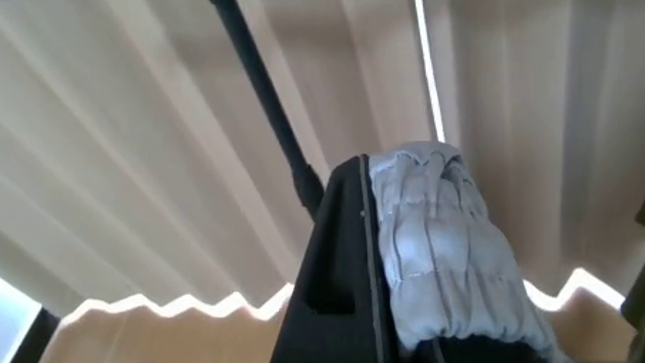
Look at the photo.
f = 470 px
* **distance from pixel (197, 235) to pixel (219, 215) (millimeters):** 115
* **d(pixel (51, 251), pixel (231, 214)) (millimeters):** 576
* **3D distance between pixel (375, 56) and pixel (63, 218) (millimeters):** 867
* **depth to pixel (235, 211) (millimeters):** 1008
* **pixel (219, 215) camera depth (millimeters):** 1031
